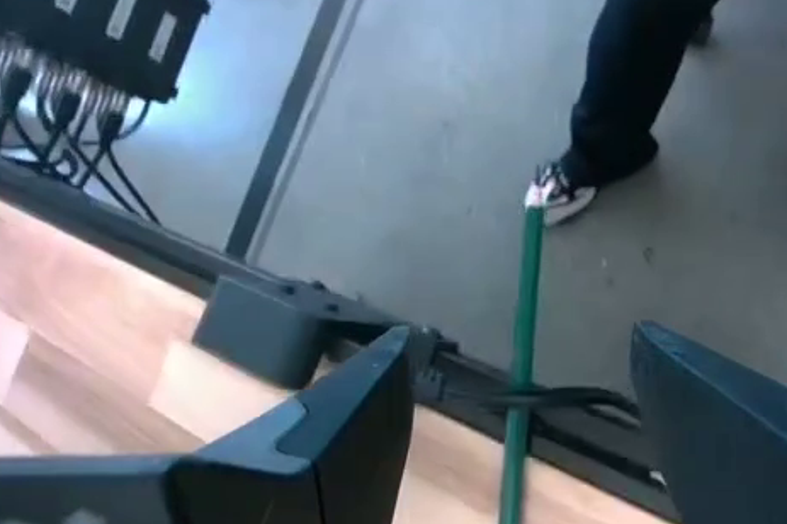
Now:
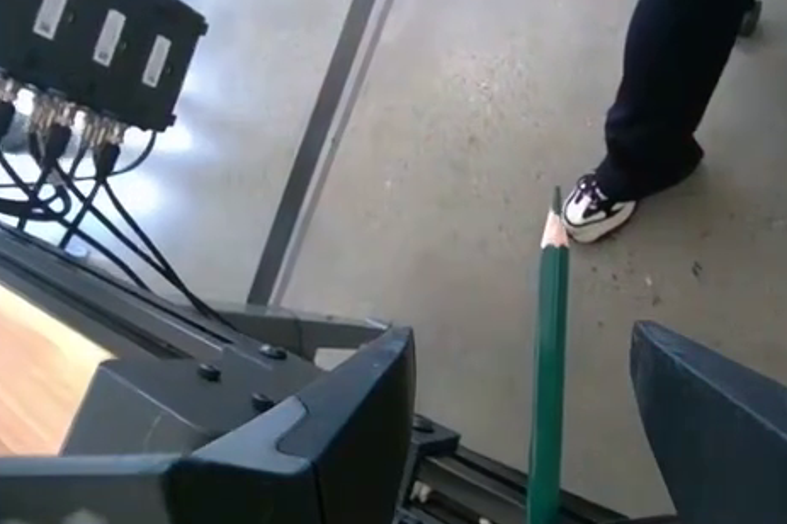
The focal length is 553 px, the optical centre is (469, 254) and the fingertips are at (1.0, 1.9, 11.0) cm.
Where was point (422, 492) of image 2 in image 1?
[438, 374]
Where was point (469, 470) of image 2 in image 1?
[470, 362]
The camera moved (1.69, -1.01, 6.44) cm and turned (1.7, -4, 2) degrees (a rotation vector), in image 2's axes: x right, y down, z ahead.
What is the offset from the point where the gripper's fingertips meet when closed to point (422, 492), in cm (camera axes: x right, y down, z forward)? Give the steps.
Match in image 1: (438, 374)
Lens distortion: small
Corrected for the turn = (438, 374) rotated by (-1.7, 4, -2) degrees = (481, 391)
Disparity in y = 391 - 492 = -101 px
Pixels from centre = 391 - 254 = 137 px
Depth = (focal length * move down - pixels from centre * move ahead) / disparity = (553 * (-1.01) - 137 * 6.44) / (-101) = (-558.53 - 882.28) / (-101) = -1440.81 / (-101) = 14.3 cm
Right of the camera = (x - centre x) * depth / focal length = (422 - 469) * 14.3 / 553 = -1.2 cm
Down from the camera = (y - centre y) * depth / focal length = (492 - 254) * 14.3 / 553 = 6.2 cm
Offset = (right, down, depth) - fingertips = (-1.2, 6.2, 14.3) - (1.0, 1.9, 11.0) = (-2.2, 4.3, 3.3) cm
Would closing now pinch that exact spot? no
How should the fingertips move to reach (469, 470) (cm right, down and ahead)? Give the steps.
Match in image 1: (470, 362)
Lens distortion: small
Corrected for the turn = (470, 362) rotated by (-1.7, 4, -2) degrees = (513, 379)
Disparity in y = 379 - 470 = -91 px
Pixels from centre = 379 - 254 = 125 px
Depth = (focal length * move down - pixels from centre * move ahead) / disparity = (553 * (-1.01) - 125 * 6.44) / (-91) = (-558.53 - 805) / (-91) = -1363.53 / (-91) = 15.0 cm
Right of the camera = (x - centre x) * depth / focal length = (469 - 469) * 15.0 / 553 = 0.0 cm
Down from the camera = (y - centre y) * depth / focal length = (470 - 254) * 15.0 / 553 = 5.9 cm
Offset = (right, down, depth) - fingertips = (0.0, 5.9, 15.0) - (1.0, 1.9, 11.0) = (-1.0, 4.0, 4.0) cm
Would closing now pinch that exact spot? no
